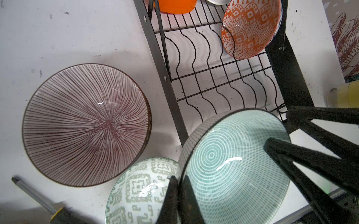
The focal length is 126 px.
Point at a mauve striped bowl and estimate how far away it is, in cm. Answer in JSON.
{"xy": [85, 124], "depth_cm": 16.2}
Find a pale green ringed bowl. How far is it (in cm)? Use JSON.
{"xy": [233, 164], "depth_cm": 14.7}
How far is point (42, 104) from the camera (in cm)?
12.7
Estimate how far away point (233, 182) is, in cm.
14.2
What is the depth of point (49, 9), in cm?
21.4
